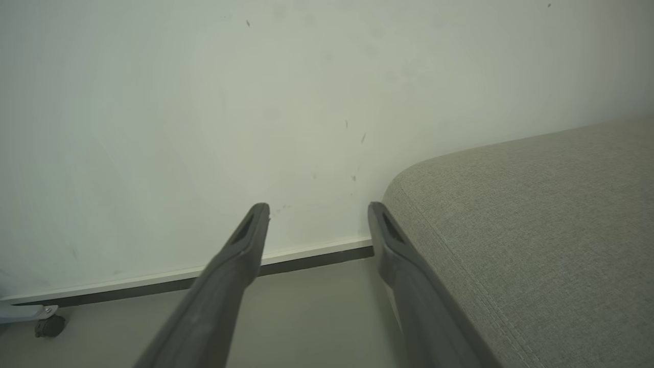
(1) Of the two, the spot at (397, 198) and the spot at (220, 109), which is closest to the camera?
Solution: Pretty sure it's the spot at (397, 198).
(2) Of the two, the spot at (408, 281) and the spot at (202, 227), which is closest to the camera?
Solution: Pretty sure it's the spot at (408, 281).
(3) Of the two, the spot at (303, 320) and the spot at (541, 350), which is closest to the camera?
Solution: Pretty sure it's the spot at (541, 350).
